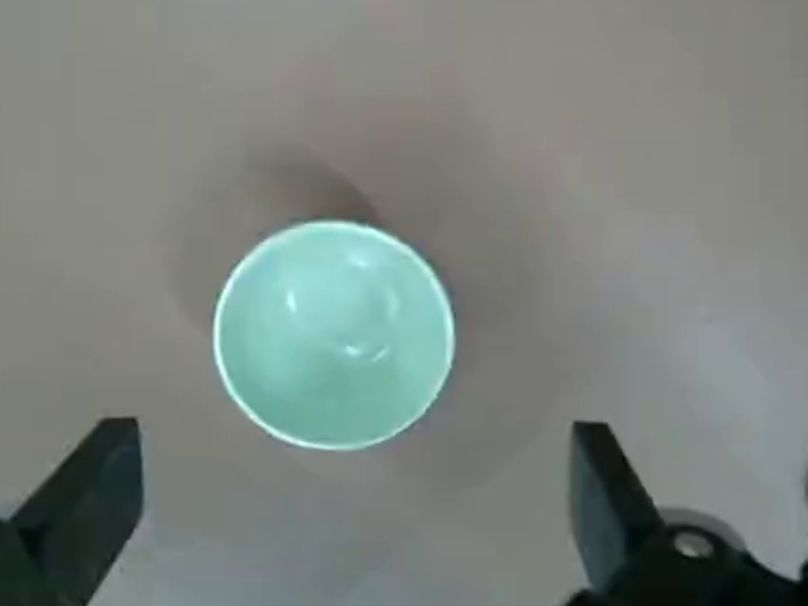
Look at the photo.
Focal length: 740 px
- the small green bowl seen at (335,336) forward separation from fingertips along the tool axis: 0.256 m
- the small green bowl seen at (335,336) left/right of gripper: Left
